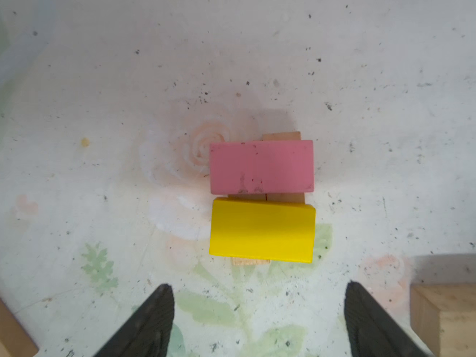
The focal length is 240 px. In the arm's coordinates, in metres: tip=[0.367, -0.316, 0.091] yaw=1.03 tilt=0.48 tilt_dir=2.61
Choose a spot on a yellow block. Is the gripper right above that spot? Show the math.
Yellow block: at (262, 231)
Where the gripper would land: (258, 256)
Offset right in the picture ~ 0.003 m
Offset up in the picture ~ 0.013 m
Picture right, in the arm's axes = (cos(yaw), sin(yaw)) = (cos(1.03), sin(1.03)) = (0.515, 0.857)
Picture up, in the arm's axes = (-sin(yaw), cos(yaw)) = (-0.857, 0.515)
Move = offset right * picture right + offset up * picture up = 0.003 * (0.515, 0.857) + 0.013 * (-0.857, 0.515) = (-0.010, 0.009) m
Target = tip + move = (0.367, -0.316) + (-0.010, 0.009) = (0.357, -0.307) m
Distance to move = sqrt((-0.010)**2 + 0.009**2) = 0.013 m
Lined up (within 0.02 m)? 0.013 < 0.02, so yes
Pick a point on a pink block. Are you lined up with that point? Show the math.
Pink block: at (261, 166)
Where the gripper would land: (258, 256)
Offset right in the picture ~ 0.003 m
Offset up in the picture ~ 0.048 m
Picture right, in the arm's axes = (cos(yaw), sin(yaw)) = (cos(1.03), sin(1.03)) = (0.515, 0.857)
Picture up, in the arm's axes = (-sin(yaw), cos(yaw)) = (-0.857, 0.515)
Move = offset right * picture right + offset up * picture up = 0.003 * (0.515, 0.857) + 0.048 * (-0.857, 0.515) = (-0.040, 0.027) m
Target = tip + move = (0.367, -0.316) + (-0.040, 0.027) = (0.327, -0.289) m
Distance to move = sqrt((-0.040)**2 + 0.027**2) = 0.048 m
Lined up (within 0.02 m)? 0.048 >= 0.02, so no
